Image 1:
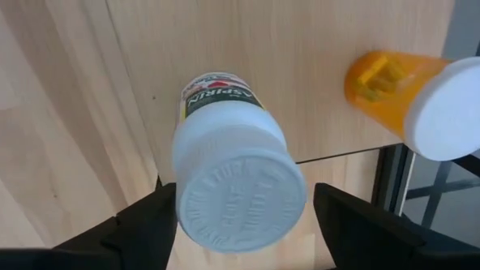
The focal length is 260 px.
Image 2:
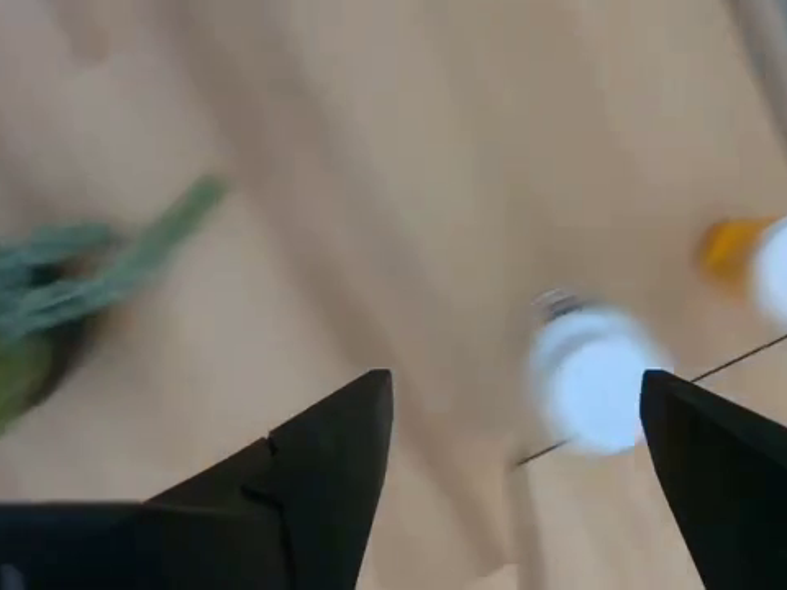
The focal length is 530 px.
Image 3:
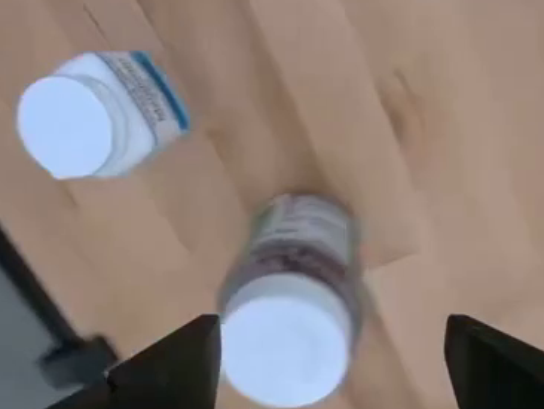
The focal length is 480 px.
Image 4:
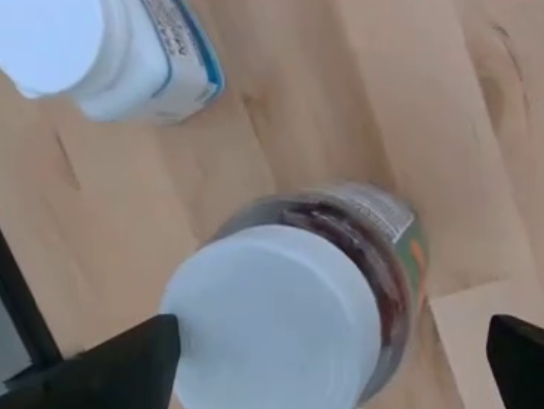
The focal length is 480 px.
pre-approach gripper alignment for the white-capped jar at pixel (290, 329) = left 11 millimetres, up 5 millimetres
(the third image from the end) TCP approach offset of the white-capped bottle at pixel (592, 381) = 75 millimetres
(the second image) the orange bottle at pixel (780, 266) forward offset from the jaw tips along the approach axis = 110 millimetres
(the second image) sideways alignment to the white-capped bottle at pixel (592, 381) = right 32 millimetres
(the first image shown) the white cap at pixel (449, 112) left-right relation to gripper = right
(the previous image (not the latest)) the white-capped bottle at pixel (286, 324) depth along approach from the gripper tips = 58 millimetres
